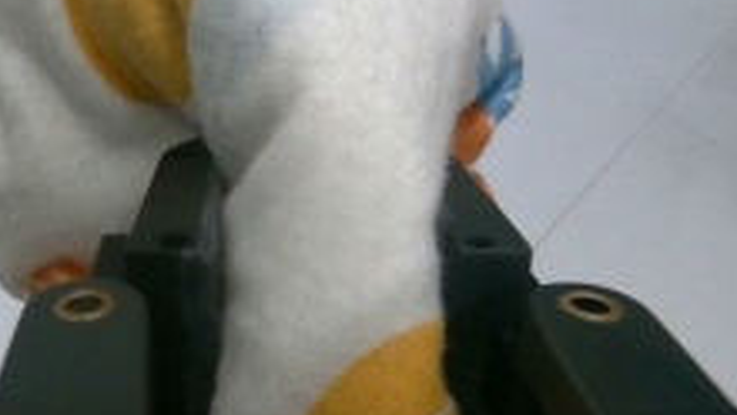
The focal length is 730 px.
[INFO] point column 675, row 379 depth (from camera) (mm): 72
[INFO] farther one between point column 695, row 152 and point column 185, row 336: point column 695, row 152
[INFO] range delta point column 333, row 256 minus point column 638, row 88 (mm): -303
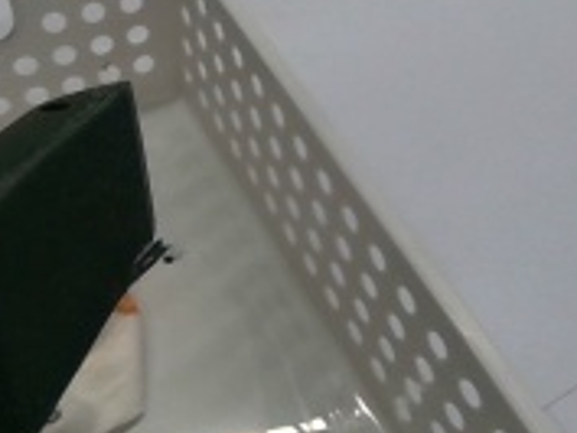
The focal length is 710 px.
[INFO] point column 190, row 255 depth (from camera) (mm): 277
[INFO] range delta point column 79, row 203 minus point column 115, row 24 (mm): -197
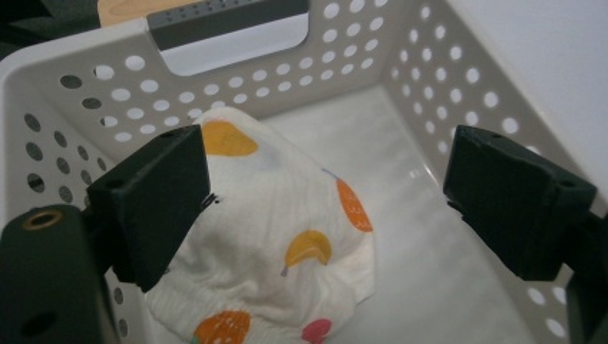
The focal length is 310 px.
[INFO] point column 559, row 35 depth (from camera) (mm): 256
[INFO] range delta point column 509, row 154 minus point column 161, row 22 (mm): -63
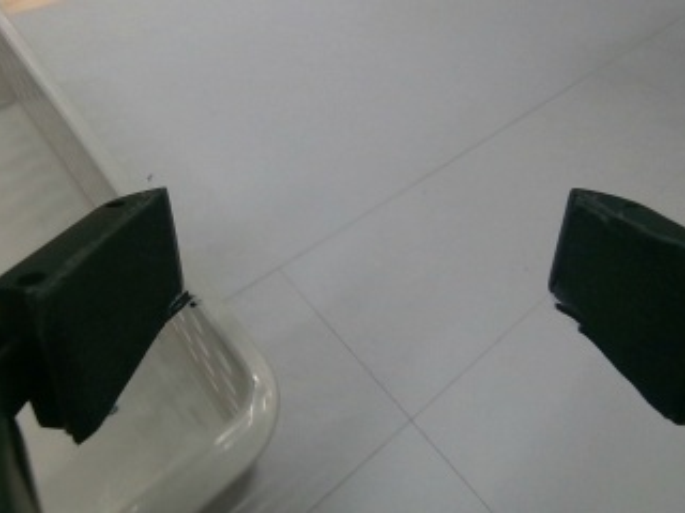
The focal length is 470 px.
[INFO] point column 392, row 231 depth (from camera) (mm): 245
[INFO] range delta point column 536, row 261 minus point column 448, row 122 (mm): -57
